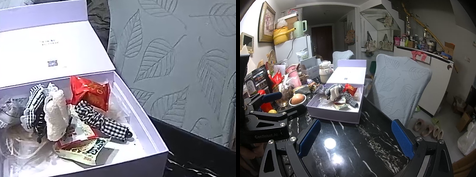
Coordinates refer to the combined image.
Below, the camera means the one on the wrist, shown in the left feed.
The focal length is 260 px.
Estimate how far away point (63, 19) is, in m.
0.62
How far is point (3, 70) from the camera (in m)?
0.48
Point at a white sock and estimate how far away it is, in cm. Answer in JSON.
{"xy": [56, 111], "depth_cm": 34.9}
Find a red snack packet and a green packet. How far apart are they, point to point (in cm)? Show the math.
Red snack packet: at (89, 92), depth ≈ 40.6 cm
Green packet: at (83, 147), depth ≈ 37.0 cm
Difference across the image ≈ 8.1 cm
Depth difference = 40.6 − 37.0 = 3.6 cm
Distance = √(difference across the image² + depth difference²) = √(8.1² + 3.6²) = 8.9 cm
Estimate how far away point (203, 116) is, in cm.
59.5
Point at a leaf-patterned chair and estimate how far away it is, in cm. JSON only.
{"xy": [188, 60], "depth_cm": 60.4}
